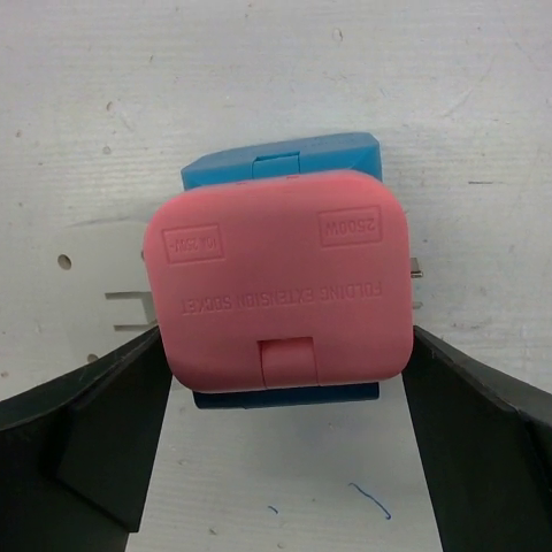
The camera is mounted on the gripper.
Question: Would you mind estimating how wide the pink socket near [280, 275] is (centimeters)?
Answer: about 6.0 cm

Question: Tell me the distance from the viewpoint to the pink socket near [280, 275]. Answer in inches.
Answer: about 4.1 in

